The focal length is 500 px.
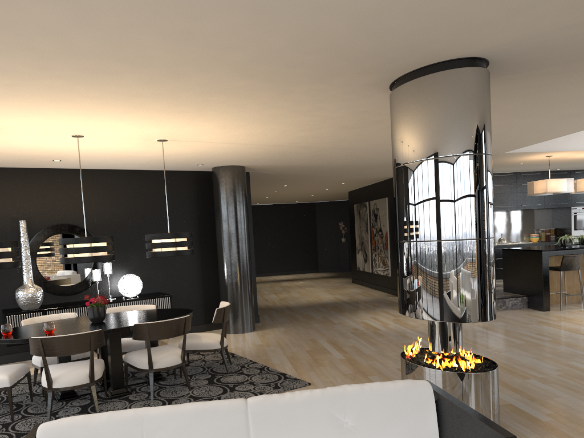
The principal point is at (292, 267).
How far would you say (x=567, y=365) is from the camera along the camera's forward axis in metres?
5.46

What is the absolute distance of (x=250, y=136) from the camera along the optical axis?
577 centimetres

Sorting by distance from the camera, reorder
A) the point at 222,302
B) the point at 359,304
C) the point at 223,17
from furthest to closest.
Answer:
1. the point at 359,304
2. the point at 222,302
3. the point at 223,17

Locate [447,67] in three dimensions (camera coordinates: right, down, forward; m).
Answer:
(1.09, -1.40, 3.52)

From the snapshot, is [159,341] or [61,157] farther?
[159,341]

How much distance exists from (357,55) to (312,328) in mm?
5591

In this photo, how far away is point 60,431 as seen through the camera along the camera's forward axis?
7.51 ft

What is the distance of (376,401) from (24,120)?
3.95m

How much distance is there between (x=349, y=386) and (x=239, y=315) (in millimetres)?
5768

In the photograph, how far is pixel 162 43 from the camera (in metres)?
2.91

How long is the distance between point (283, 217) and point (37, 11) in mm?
16875

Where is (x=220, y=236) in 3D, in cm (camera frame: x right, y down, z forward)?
(-117, -50, 821)

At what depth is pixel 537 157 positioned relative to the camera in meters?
9.33

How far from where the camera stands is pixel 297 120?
5.12 m

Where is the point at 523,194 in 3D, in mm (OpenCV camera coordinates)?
(5489, -1716, 11919)

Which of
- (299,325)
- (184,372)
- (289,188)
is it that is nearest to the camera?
(184,372)

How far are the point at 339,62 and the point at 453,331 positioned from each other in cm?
214

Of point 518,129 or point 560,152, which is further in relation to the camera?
point 560,152

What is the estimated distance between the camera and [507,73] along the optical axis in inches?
153

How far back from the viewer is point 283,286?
15.4m

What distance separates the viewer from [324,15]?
2.65m

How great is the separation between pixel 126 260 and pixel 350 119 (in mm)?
4428

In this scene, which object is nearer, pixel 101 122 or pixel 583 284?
pixel 101 122
